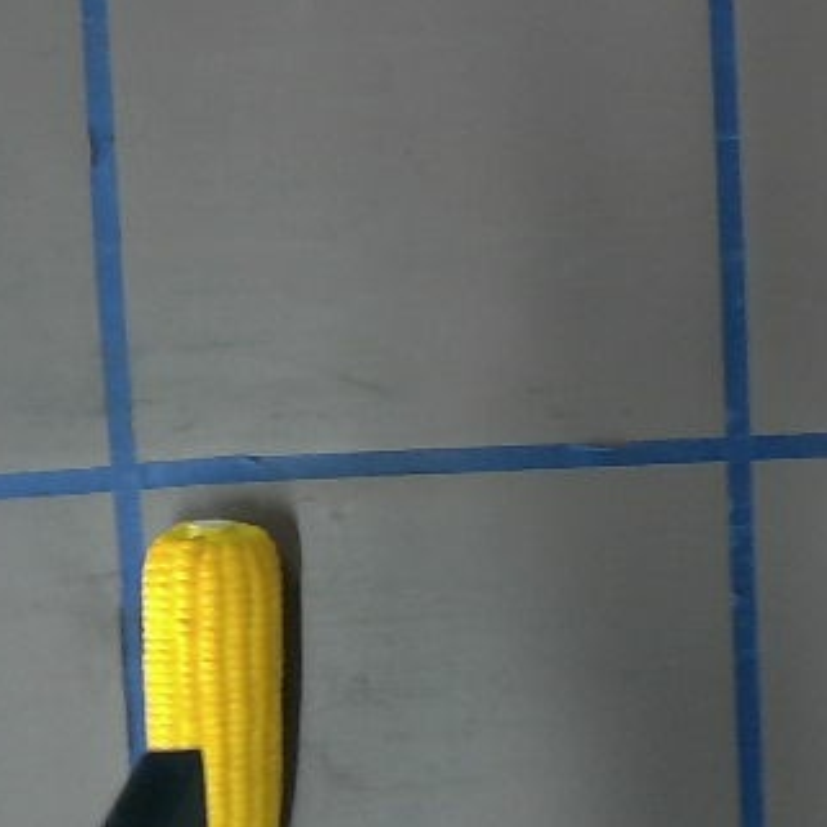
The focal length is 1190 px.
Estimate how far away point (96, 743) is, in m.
0.471
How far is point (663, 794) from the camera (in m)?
0.472
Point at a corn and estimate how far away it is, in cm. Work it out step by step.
Location: (212, 604)
Opposite edges: (147, 740), (281, 738)
Span in pixels = sqrt((281 - 147)**2 + (740 - 738)**2) = 134 px
Actual span ~ 4.8 cm
Depth = focal length * actual span / span in pixels = 1190 * 4.8 / 134 = 42.6 cm
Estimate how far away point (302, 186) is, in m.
0.461
